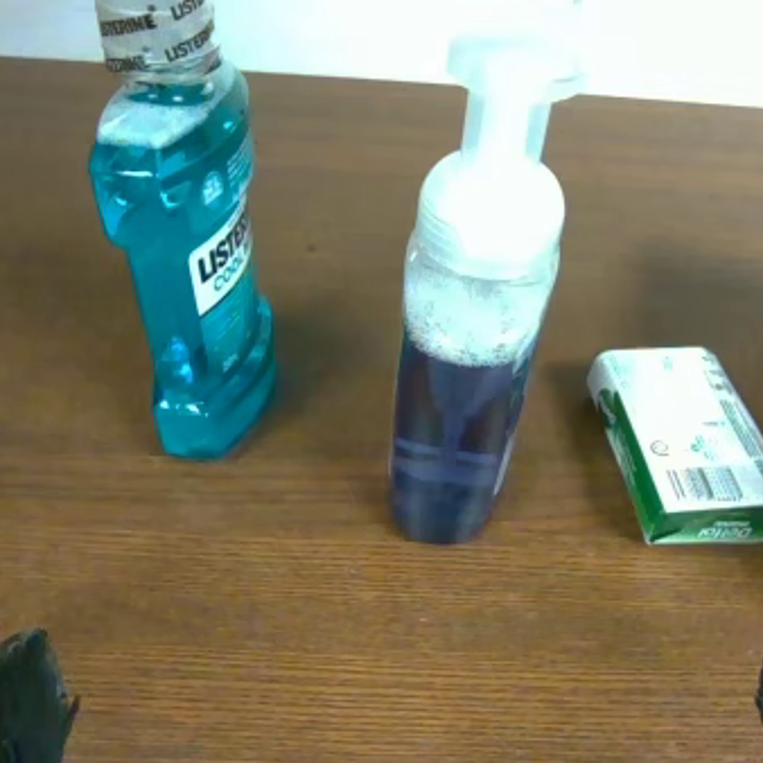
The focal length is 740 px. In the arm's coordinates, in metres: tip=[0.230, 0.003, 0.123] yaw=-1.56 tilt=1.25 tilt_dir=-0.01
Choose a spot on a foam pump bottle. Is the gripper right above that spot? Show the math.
Foam pump bottle: at (477, 339)
Spot straight below the gripper: below the image
Error right in the image ~ 0.018 m
Error up in the image ~ 0.115 m
Image right, in the arm's axes = (cos(yaw), sin(yaw)) = (cos(-1.56), sin(-1.56)) = (0.011, -1.000)
Image up, in the arm's axes = (-sin(yaw), cos(yaw)) = (1.000, 0.011)
Move = error right * image right + error up * image up = 0.018 * (0.011, -1.000) + 0.115 * (1.000, 0.011) = (0.115, -0.017) m
Goal = tip + move = (0.230, 0.003) + (0.115, -0.017) = (0.345, -0.014) m
Distance to move = sqrt(0.115**2 + (-0.017)**2) = 0.116 m
Lined up (within 0.02 m)? 0.116 >= 0.02, so no
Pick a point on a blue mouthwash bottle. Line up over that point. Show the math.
Blue mouthwash bottle: at (197, 251)
Spot straight below the gripper: below the image
Error right in the image ~ -0.068 m
Error up in the image ~ 0.155 m
Image right, in the arm's axes = (cos(yaw), sin(yaw)) = (cos(-1.56), sin(-1.56)) = (0.011, -1.000)
Image up, in the arm's axes = (-sin(yaw), cos(yaw)) = (1.000, 0.011)
Move = error right * image right + error up * image up = -0.068 * (0.011, -1.000) + 0.155 * (1.000, 0.011) = (0.154, 0.070) m
Goal = tip + move = (0.230, 0.003) + (0.154, 0.070) = (0.384, 0.073) m
Distance to move = sqrt(0.154**2 + 0.070**2) = 0.169 m
Lined up to begin with (within 0.02 m)? 0.169 >= 0.02, so no
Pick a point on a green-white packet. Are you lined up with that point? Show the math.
Green-white packet: at (691, 443)
Spot straight below the gripper: below the image
Error right in the image ~ 0.111 m
Error up in the image ~ 0.146 m
Image right, in the arm's axes = (cos(yaw), sin(yaw)) = (cos(-1.56), sin(-1.56)) = (0.011, -1.000)
Image up, in the arm's axes = (-sin(yaw), cos(yaw)) = (1.000, 0.011)
Move = error right * image right + error up * image up = 0.111 * (0.011, -1.000) + 0.146 * (1.000, 0.011) = (0.147, -0.109) m
Goal = tip + move = (0.230, 0.003) + (0.147, -0.109) = (0.377, -0.106) m
Distance to move = sqrt(0.147**2 + (-0.109)**2) = 0.183 m
Lined up (within 0.02 m)? 0.183 >= 0.02, so no
